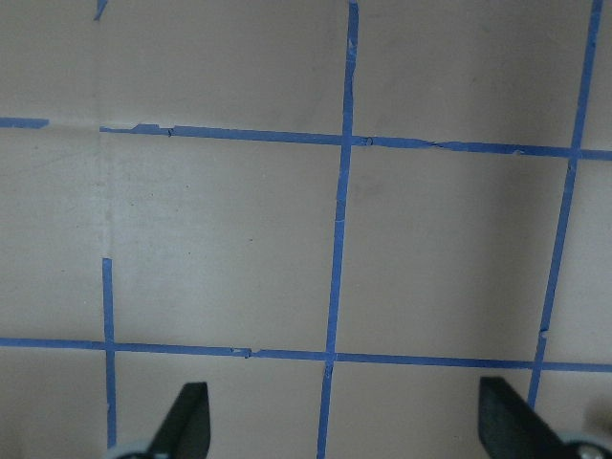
Checking: how far is the surface at x=370, y=267 from my camera right now?
(a) 69 centimetres (b) 48 centimetres
-> b
please estimate depth for the surface at x=281, y=318
(a) 24 centimetres (b) 49 centimetres (c) 103 centimetres (d) 214 centimetres
-> b
Tell me the distance from the viewpoint to the surface at x=327, y=229.
(a) 95 centimetres (b) 47 centimetres
-> b
How far is the surface at x=164, y=111 located from the surface at x=327, y=229?
(a) 21 centimetres (b) 34 centimetres (c) 12 centimetres
-> a
